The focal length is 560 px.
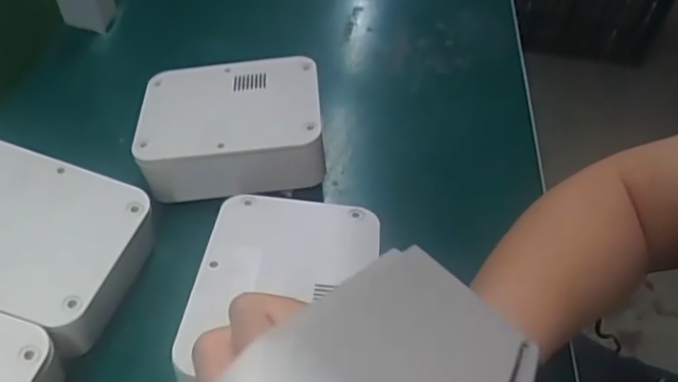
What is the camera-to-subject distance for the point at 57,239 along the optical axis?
31.9 cm

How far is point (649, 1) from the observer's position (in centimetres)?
163.2

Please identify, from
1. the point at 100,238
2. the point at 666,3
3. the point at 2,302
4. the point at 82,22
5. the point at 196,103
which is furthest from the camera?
the point at 666,3

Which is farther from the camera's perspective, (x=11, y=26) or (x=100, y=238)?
(x=11, y=26)

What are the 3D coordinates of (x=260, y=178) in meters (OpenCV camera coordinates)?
(-0.054, -0.009, 0.388)

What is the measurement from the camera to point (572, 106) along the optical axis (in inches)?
69.29

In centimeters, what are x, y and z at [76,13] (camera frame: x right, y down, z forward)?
(-24.6, -16.6, 52.6)

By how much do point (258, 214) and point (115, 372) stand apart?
122mm

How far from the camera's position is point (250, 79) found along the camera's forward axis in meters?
0.427

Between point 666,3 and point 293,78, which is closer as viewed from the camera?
point 293,78

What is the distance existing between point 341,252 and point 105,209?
143 millimetres

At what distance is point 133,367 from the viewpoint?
328mm

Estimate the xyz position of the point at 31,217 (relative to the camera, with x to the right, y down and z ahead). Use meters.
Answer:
(-0.176, 0.015, 0.322)

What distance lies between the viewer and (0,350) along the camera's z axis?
27.3 cm

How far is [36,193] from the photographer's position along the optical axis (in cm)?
33.1

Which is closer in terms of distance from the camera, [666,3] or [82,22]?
[82,22]

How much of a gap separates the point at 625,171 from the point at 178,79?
1.031 ft

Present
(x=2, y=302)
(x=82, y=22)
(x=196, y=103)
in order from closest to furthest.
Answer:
(x=2, y=302) < (x=196, y=103) < (x=82, y=22)

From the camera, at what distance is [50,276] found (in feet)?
0.993

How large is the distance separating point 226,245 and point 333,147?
160 mm

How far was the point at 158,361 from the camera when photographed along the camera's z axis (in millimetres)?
332

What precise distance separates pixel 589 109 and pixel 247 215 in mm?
1672

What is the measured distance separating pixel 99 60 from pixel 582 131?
5.195ft
